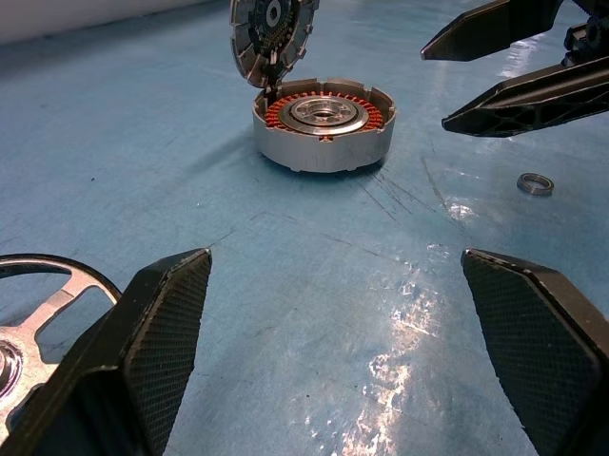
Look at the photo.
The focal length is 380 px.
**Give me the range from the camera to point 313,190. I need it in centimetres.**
Depth: 22.5 cm.

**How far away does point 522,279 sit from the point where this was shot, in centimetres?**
I'd say 7.6 cm.

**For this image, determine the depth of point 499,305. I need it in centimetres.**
I'd estimate 8.7 cm.

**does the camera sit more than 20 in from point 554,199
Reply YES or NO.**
NO

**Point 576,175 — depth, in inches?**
It's 9.6 in away.

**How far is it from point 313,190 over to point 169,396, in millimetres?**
They're about 164 mm apart.

